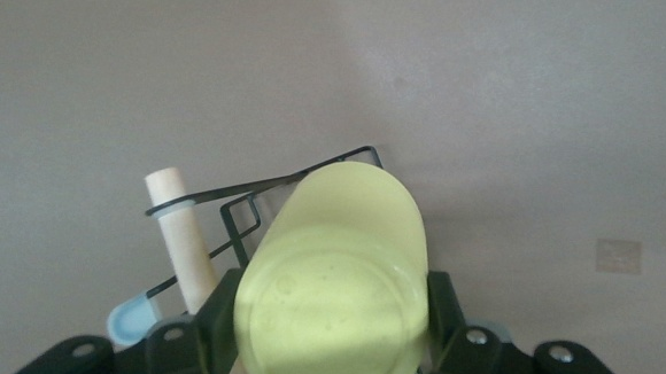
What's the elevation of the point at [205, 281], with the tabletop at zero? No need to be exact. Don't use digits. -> seventeen centimetres
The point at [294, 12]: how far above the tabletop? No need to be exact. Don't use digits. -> zero centimetres
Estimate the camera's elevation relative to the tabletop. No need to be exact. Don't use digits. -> thirty-four centimetres
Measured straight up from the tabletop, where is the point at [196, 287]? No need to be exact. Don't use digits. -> seventeen centimetres
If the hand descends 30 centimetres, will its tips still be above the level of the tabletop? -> no
